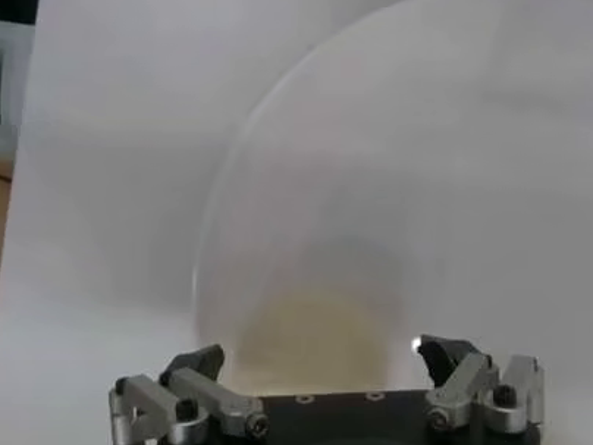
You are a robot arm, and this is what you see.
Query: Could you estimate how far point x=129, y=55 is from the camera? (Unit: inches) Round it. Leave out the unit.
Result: 11
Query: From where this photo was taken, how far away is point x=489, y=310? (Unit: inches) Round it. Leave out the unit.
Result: 10
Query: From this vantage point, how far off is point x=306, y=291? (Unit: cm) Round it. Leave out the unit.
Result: 26
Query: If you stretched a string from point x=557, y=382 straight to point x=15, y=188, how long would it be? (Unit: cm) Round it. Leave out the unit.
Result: 31
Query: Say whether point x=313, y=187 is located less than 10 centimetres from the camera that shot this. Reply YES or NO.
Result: NO
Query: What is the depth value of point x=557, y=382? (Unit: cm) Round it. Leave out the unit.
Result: 26
